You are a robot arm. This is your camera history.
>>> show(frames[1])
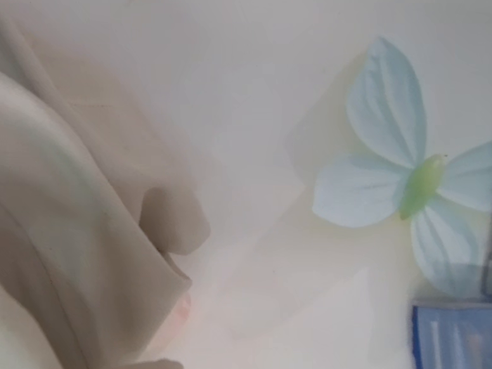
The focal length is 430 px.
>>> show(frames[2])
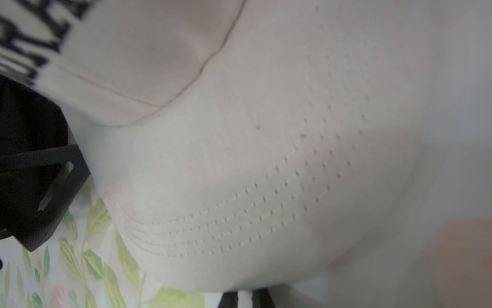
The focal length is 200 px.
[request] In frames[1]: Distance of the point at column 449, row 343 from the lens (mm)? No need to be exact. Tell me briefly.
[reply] That's 220mm.
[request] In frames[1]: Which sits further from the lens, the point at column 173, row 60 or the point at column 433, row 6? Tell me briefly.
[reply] The point at column 433, row 6, I'd say.
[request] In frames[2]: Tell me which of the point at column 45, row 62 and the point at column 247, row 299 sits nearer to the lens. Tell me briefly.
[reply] Should be the point at column 45, row 62.
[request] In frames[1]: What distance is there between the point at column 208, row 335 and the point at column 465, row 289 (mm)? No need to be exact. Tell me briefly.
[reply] Best guess: 124mm.
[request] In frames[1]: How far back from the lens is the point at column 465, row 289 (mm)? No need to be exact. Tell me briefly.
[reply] Depth: 241mm.
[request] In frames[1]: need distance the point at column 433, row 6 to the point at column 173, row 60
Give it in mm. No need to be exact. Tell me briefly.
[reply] Looks like 127mm.
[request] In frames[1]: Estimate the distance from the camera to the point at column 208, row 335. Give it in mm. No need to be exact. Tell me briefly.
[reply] It's about 210mm away.
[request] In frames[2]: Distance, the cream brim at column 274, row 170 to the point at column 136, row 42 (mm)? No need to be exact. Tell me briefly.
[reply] Close to 63mm.
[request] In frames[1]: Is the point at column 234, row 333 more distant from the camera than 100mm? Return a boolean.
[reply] true
